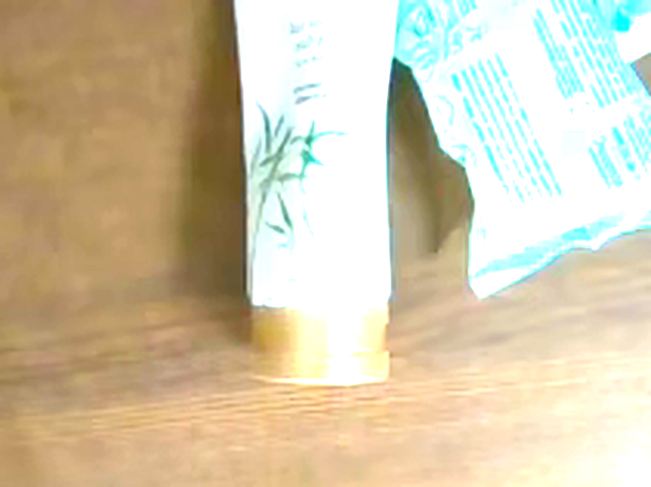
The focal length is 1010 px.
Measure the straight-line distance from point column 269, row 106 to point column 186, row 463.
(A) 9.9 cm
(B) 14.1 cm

B

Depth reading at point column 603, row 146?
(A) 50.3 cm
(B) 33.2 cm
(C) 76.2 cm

B

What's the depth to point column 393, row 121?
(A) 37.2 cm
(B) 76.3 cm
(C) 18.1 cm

A

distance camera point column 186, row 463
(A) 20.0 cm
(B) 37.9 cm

B

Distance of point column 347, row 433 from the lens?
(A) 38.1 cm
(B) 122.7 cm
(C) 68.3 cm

A

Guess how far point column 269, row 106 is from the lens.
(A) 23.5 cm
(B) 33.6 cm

B

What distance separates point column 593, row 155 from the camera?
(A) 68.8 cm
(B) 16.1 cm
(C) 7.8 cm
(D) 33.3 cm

D

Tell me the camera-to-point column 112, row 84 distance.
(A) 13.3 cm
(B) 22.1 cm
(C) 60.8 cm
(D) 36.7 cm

D

